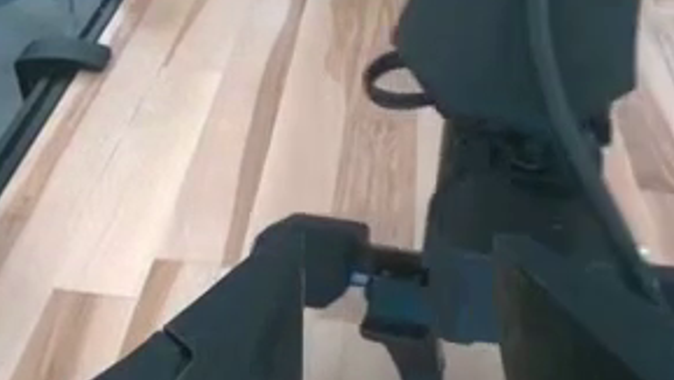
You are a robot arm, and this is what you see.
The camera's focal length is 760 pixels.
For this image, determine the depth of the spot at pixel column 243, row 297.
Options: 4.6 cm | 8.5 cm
8.5 cm
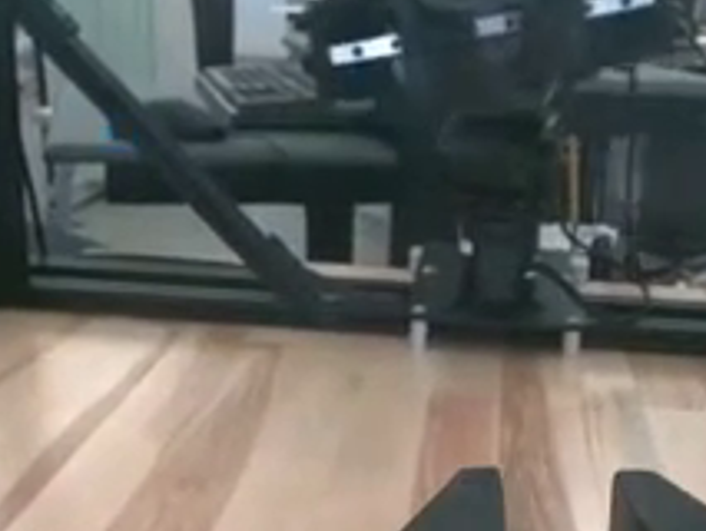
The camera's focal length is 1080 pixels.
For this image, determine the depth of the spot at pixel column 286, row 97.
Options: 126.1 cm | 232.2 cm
126.1 cm
